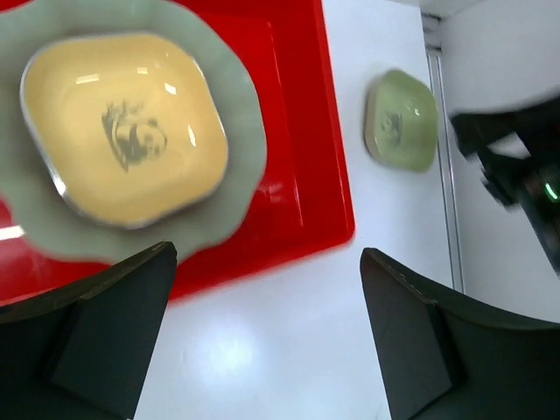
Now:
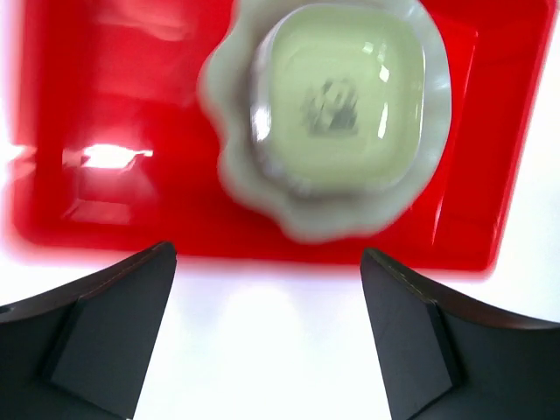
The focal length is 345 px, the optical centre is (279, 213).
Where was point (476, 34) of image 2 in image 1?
[269, 25]
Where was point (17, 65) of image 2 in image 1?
out of view
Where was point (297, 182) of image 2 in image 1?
[121, 223]
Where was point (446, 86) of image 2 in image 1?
[247, 81]
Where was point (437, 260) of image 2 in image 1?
[304, 244]
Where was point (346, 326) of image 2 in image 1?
[249, 339]
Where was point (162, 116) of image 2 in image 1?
out of view
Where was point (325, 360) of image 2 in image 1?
[241, 381]
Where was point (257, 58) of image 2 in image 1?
[10, 108]
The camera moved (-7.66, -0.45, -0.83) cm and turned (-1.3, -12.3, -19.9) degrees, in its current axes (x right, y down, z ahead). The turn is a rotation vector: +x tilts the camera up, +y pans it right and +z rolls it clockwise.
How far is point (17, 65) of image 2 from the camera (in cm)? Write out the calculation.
In image 1: out of view, so can't triangulate
Estimated depth ≈ 20.5 cm
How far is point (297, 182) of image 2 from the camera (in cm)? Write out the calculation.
In image 1: (121, 223)
Lens distortion: small
With the camera's turn undone = (121, 223) rotated by (1.3, 12.3, 19.9) degrees = (209, 176)
Shift in x = 209 - 297 = -88 px
Pixels from centre = 209 - 279 = -70 px
Depth = (focal length × move right - pixels from centre × move ahead) / shift = (345 × (-7.66) - (-70) × (-0.83)) / (-88) = (-2642.7 - 58.1) / (-88) = -2700.8 / (-88) = 30.7 cm
